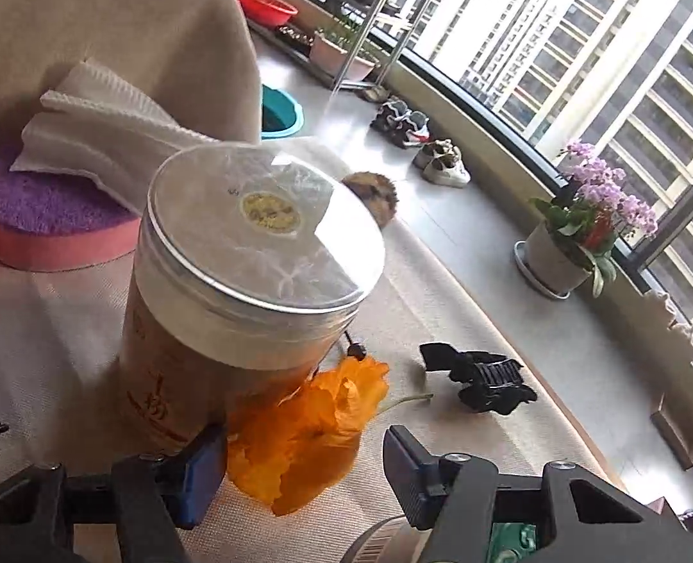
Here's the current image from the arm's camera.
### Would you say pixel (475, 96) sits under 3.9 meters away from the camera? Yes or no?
yes

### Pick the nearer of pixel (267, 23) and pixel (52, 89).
pixel (52, 89)

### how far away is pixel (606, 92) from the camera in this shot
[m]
about 1.66 meters

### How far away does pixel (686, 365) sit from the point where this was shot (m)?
about 1.52 meters

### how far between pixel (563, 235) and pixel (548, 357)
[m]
about 0.43 meters

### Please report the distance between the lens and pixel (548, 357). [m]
about 1.36 meters

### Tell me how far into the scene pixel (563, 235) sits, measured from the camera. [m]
about 1.50 meters

